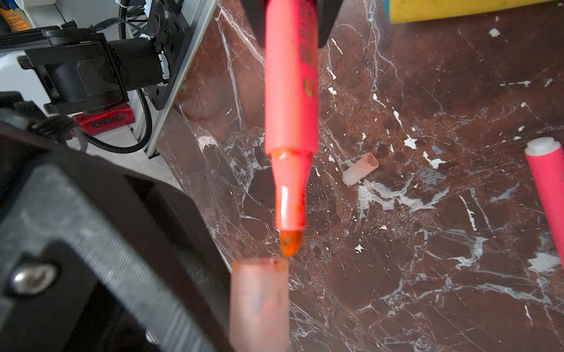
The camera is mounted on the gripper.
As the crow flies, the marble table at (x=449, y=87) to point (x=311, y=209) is 19.7 centimeters.
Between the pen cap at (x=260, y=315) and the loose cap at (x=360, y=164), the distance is 19.1 centimeters.
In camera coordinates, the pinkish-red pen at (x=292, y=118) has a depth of 6.2 centimeters.
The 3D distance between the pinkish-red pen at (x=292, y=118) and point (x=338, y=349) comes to 49.1 centimeters.
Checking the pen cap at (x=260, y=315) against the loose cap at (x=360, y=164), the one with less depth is the pen cap.
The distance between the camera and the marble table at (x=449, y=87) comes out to 16.8 centimeters.
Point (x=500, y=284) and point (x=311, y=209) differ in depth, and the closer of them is point (x=500, y=284).
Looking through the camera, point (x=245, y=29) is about 26.3 centimeters away.
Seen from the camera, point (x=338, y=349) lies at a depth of 43.7 centimeters.
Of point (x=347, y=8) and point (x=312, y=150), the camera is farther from point (x=347, y=8).
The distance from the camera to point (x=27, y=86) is 26.9 centimeters.
